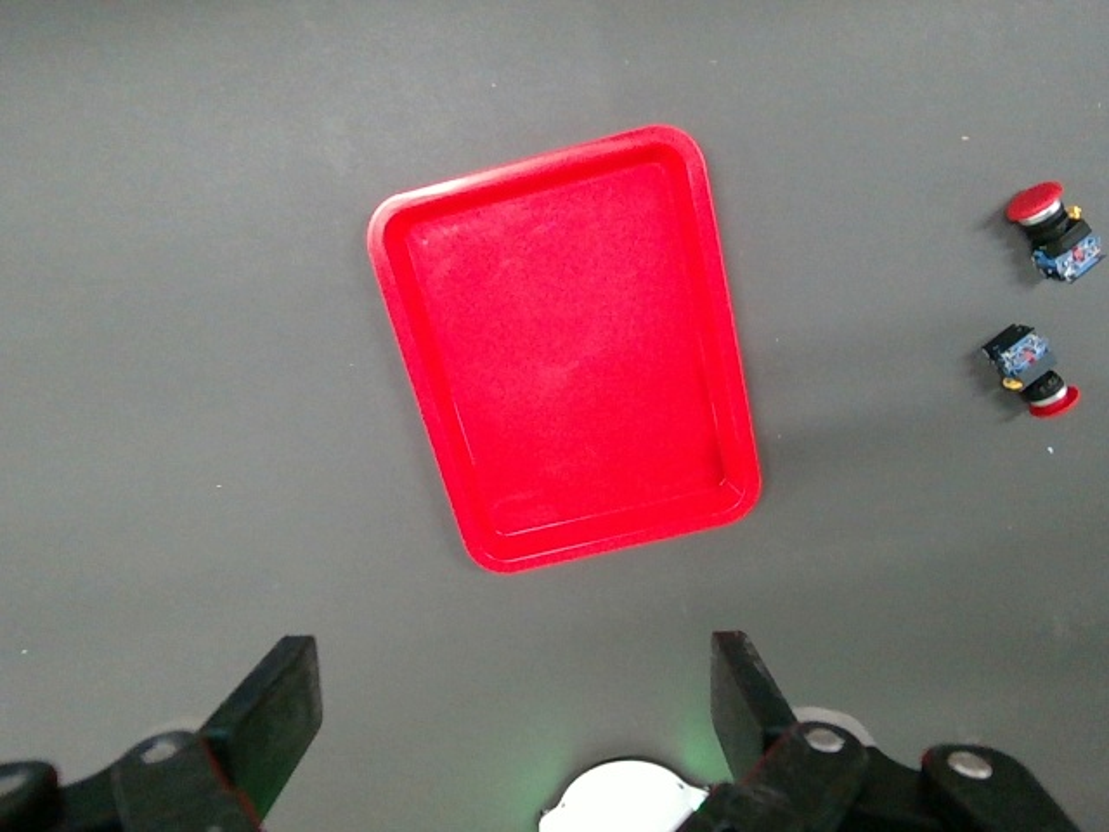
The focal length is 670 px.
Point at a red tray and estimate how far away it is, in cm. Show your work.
Pixel: (557, 285)
Edges: (524, 160), (624, 545)
Apparent size = √((624 - 524)² + (545 - 160)²) = 398 px
Real size ≈ 32.9 cm
Depth = focal length · real size / apparent size = 670 · 32.9 / 398 = 55.4 cm
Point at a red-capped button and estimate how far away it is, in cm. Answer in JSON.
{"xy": [1033, 200], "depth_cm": 51.6}
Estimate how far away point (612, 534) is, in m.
0.594
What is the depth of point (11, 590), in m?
0.630
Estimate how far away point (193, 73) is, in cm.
50.1
